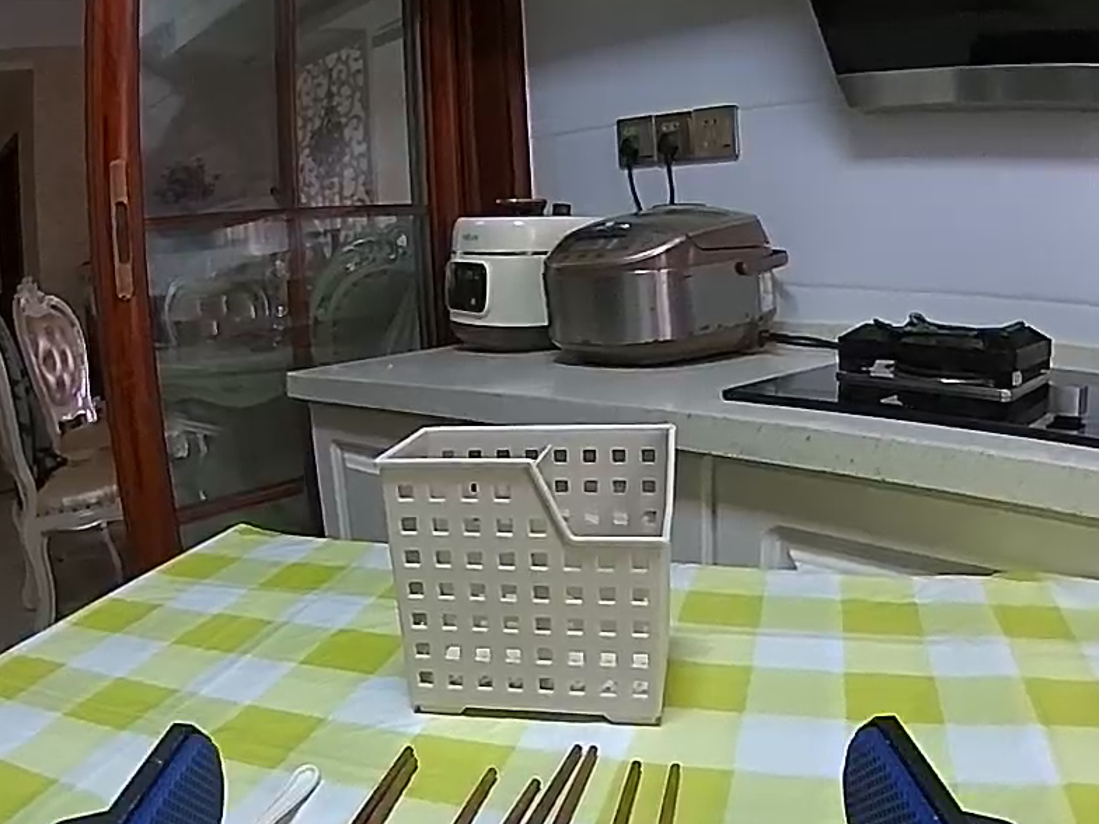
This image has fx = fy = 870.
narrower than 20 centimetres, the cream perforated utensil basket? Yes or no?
Yes.
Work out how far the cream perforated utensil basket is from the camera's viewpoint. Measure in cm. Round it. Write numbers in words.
Forty-three centimetres.
